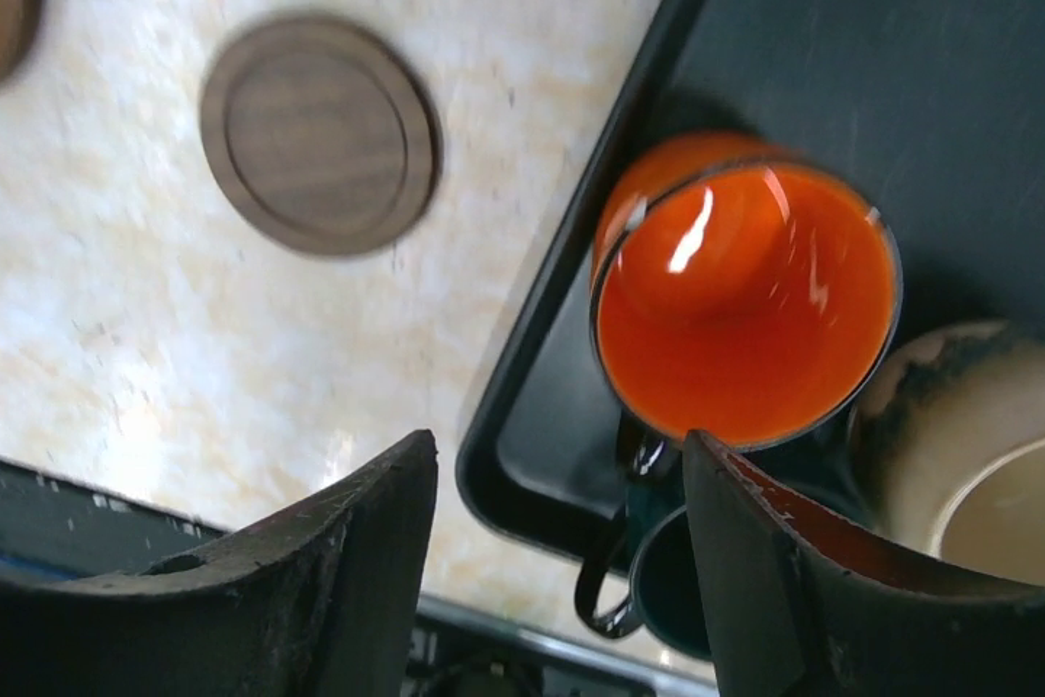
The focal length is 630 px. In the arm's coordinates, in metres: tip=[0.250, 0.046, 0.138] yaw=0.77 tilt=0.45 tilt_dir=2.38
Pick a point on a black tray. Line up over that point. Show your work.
Black tray: at (997, 112)
Where the gripper would land: (569, 283)
Gap right in the picture ≈ 0.159 m
Gap up in the picture ≈ 0.069 m
Picture right, in the arm's axes = (cos(yaw), sin(yaw)) = (cos(0.77), sin(0.77)) = (0.718, 0.696)
Picture up, in the arm's axes = (-sin(yaw), cos(yaw)) = (-0.696, 0.718)
Move = gap right * picture right + gap up * picture up = 0.159 * (0.718, 0.696) + 0.069 * (-0.696, 0.718) = (0.066, 0.160) m
Target = tip + move = (0.250, 0.046) + (0.066, 0.160) = (0.316, 0.206) m
Distance to move = sqrt(0.066^2 + 0.160^2) = 0.173 m
Lined up before moving (within 0.02 m)? 0.173 >= 0.02, so no
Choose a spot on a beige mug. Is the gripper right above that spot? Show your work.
Beige mug: at (980, 398)
Where the gripper would land: (569, 283)
Gap right in the picture ≈ 0.135 m
Gap up in the picture ≈ -0.014 m
Picture right, in the arm's axes = (cos(yaw), sin(yaw)) = (cos(0.77), sin(0.77)) = (0.718, 0.696)
Picture up, in the arm's axes = (-sin(yaw), cos(yaw)) = (-0.696, 0.718)
Move = gap right * picture right + gap up * picture up = 0.135 * (0.718, 0.696) + (-0.014) * (-0.696, 0.718) = (0.107, 0.084) m
Target = tip + move = (0.250, 0.046) + (0.107, 0.084) = (0.357, 0.130) m
Distance to move = sqrt(0.107^2 + 0.084^2) = 0.136 m
Lined up (within 0.02 m)? 0.136 >= 0.02, so no
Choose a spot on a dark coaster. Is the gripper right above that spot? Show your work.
Dark coaster: at (317, 116)
Where the gripper would land: (569, 283)
Gap right in the picture ≈ -0.094 m
Gap up in the picture ≈ 0.064 m
Picture right, in the arm's axes = (cos(yaw), sin(yaw)) = (cos(0.77), sin(0.77)) = (0.718, 0.696)
Picture up, in the arm's axes = (-sin(yaw), cos(yaw)) = (-0.696, 0.718)
Move = gap right * picture right + gap up * picture up = -0.094 * (0.718, 0.696) + 0.064 * (-0.696, 0.718) = (-0.112, -0.019) m
Target = tip + move = (0.250, 0.046) + (-0.112, -0.019) = (0.138, 0.027) m
Distance to move = sqrt((-0.112)^2 + (-0.019)^2) = 0.114 m
Lined up (within 0.02 m)? 0.114 >= 0.02, so no
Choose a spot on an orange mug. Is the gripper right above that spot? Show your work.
Orange mug: at (745, 308)
Where the gripper would land: (569, 283)
Gap right in the picture ≈ 0.069 m
Gap up in the picture ≈ -0.004 m
Picture right, in the arm's axes = (cos(yaw), sin(yaw)) = (cos(0.77), sin(0.77)) = (0.718, 0.696)
Picture up, in the arm's axes = (-sin(yaw), cos(yaw)) = (-0.696, 0.718)
Move = gap right * picture right + gap up * picture up = 0.069 * (0.718, 0.696) + (-0.004) * (-0.696, 0.718) = (0.052, 0.045) m
Target = tip + move = (0.250, 0.046) + (0.052, 0.045) = (0.302, 0.091) m
Distance to move = sqrt(0.052^2 + 0.045^2) = 0.069 m
Lined up (within 0.02 m)? 0.069 >= 0.02, so no
